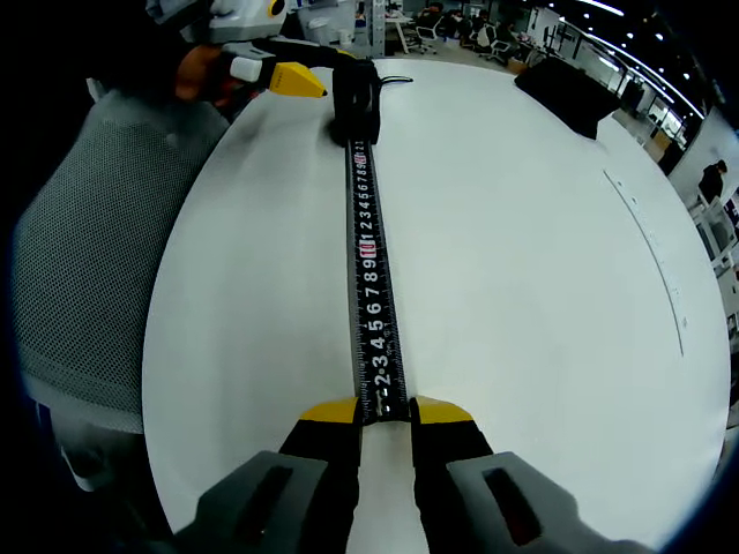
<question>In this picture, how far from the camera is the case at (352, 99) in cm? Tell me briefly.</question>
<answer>Somewhere near 17.8 centimeters.</answer>
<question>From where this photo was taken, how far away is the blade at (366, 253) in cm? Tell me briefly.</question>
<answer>About 15.4 centimeters from the camera.</answer>
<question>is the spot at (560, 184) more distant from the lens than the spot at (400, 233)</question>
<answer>yes</answer>
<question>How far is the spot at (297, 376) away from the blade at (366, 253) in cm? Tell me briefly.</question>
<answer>About 8.8 centimeters apart.</answer>
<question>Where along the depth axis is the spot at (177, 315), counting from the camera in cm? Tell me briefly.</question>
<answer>The spot at (177, 315) sits about 15.1 centimeters away.</answer>
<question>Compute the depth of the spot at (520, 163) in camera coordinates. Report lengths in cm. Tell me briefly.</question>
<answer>That's 21.5 centimeters.</answer>
